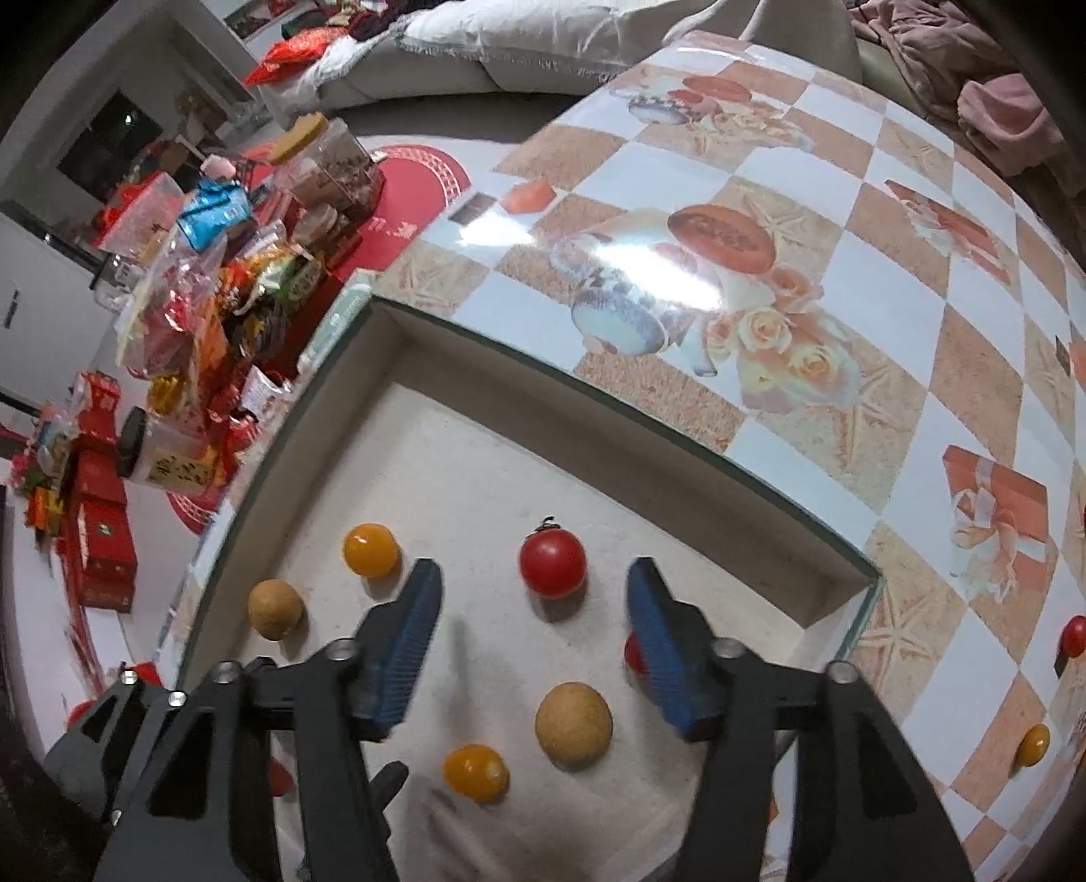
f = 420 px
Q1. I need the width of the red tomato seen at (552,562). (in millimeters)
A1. 22mm

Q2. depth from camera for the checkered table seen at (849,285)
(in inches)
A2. 5.3in

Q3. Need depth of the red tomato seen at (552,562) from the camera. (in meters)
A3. 0.121m

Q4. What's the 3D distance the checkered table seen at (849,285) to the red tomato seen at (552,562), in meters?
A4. 0.174m

